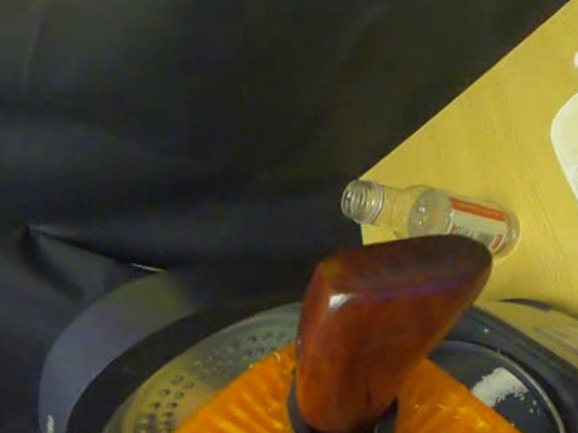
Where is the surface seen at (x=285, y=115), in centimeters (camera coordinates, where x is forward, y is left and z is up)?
(61.2, 0.6, 14.9)

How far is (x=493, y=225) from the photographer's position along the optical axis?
409 millimetres

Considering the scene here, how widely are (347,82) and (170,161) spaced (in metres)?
0.306

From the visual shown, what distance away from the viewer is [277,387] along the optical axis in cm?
11.6

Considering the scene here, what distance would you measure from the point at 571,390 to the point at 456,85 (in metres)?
0.472

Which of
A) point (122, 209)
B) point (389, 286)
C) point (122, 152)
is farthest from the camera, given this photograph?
point (122, 209)

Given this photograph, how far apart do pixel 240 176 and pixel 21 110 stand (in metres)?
0.362

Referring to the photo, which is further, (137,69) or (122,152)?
(122,152)

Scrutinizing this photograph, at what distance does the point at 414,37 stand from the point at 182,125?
1.087ft

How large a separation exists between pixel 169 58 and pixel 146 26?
5.6 cm

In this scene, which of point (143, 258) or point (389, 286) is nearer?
point (389, 286)

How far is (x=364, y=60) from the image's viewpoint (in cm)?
53.4

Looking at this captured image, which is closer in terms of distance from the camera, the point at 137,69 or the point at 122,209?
the point at 137,69

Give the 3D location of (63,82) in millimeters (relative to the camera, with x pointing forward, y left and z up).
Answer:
(559, 304, 186)

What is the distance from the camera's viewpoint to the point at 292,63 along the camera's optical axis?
0.539 meters

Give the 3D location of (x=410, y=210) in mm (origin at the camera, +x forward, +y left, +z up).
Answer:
(381, -98, 4)

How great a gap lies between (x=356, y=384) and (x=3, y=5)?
600mm

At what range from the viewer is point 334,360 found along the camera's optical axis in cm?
8.7

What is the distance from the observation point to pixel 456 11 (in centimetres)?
46.5

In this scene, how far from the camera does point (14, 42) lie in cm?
50.1

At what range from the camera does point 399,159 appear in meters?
0.656

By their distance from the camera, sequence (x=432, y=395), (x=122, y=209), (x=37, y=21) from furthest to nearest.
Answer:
(x=122, y=209), (x=37, y=21), (x=432, y=395)

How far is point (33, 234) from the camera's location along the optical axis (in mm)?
811
